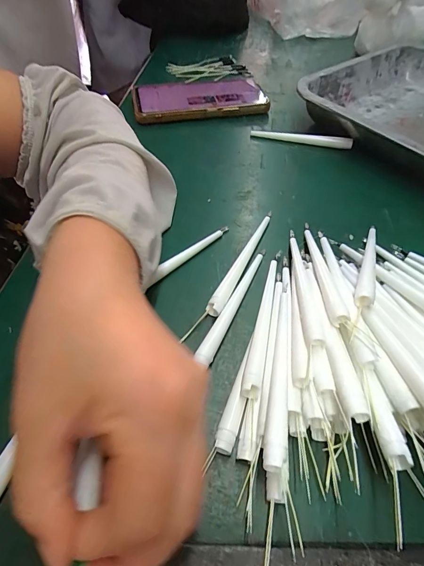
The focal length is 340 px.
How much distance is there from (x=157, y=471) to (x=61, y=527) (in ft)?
0.142

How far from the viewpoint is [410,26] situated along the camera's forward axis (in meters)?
0.516

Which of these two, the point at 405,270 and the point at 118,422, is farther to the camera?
the point at 405,270

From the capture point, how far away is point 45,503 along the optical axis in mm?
117

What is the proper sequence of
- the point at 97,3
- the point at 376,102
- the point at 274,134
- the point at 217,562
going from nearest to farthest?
the point at 217,562 → the point at 274,134 → the point at 376,102 → the point at 97,3

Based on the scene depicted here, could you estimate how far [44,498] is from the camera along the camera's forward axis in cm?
11.7

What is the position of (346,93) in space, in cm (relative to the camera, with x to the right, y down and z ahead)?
(17.9, -25.2, 44.7)

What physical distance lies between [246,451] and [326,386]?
0.180 feet

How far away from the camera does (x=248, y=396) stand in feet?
0.642

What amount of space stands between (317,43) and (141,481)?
0.712 meters

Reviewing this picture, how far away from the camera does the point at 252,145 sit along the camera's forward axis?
383mm

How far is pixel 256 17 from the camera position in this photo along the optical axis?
0.657 m

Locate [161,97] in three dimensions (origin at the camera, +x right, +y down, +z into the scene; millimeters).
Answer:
(-63, -228, 415)

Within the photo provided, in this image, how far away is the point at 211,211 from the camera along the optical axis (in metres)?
0.317

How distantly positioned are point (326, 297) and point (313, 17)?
62.0 centimetres

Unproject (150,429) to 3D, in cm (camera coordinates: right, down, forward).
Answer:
(-2.0, 4.7, 10.9)

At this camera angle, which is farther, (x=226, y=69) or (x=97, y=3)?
(x=97, y=3)

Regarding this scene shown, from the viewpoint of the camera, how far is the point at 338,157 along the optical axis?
382mm

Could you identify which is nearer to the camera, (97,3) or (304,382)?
(304,382)

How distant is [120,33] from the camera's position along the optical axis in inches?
36.97

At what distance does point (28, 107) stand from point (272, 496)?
301 millimetres

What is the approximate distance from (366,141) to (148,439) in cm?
36.7

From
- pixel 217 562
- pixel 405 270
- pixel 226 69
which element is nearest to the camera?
pixel 217 562
